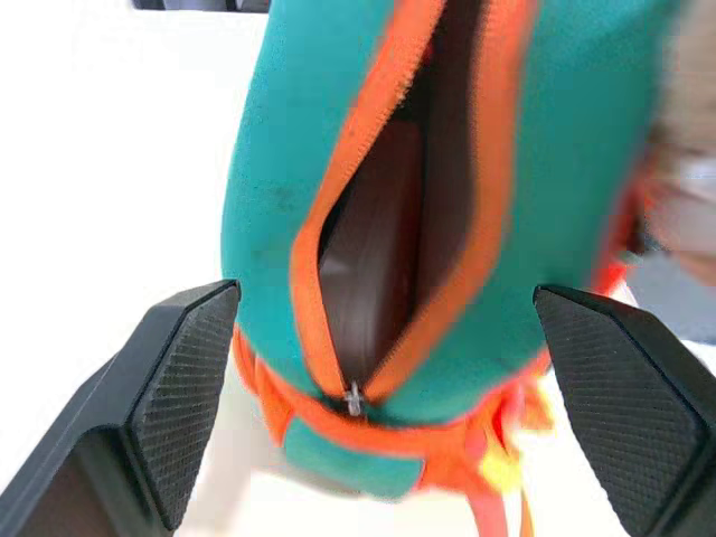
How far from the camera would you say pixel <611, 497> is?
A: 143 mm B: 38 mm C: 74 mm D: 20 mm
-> C
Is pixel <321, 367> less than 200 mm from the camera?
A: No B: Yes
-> B
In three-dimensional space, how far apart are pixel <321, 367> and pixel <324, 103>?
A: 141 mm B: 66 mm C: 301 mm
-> B
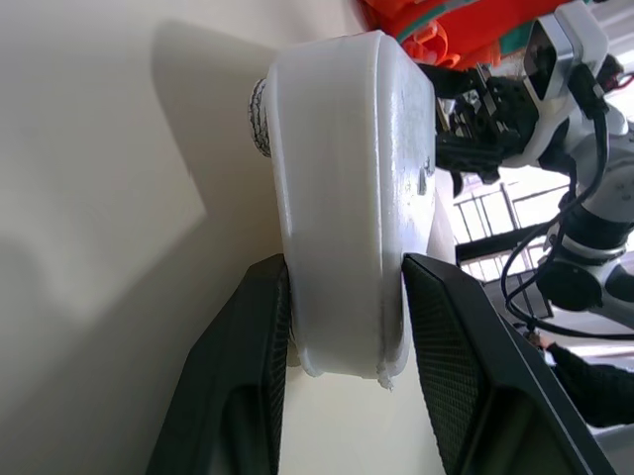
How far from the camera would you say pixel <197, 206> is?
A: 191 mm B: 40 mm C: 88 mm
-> C
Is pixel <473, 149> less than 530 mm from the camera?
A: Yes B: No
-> A
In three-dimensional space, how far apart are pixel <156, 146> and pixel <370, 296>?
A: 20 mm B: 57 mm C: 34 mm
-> B
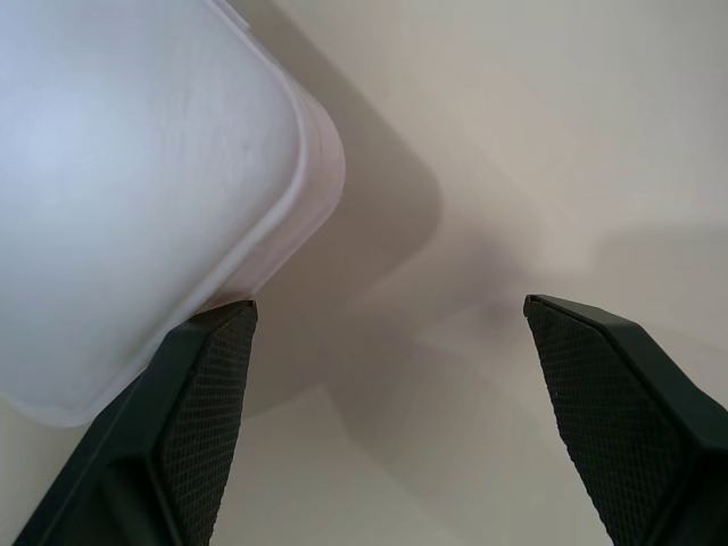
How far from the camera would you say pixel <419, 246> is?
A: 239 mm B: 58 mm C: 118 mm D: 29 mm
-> C
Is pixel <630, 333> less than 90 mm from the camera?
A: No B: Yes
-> B
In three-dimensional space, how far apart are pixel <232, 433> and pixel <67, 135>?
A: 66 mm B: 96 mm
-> A
